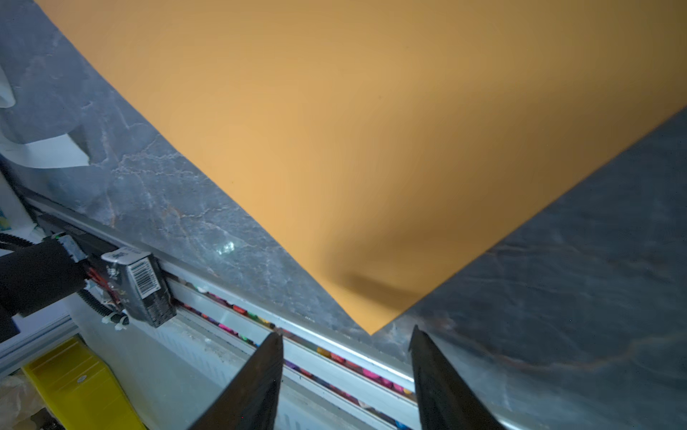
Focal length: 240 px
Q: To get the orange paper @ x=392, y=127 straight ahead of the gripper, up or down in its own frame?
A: up
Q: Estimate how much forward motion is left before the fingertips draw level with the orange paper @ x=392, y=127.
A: roughly 2.0 cm
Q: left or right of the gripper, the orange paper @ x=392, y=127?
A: right
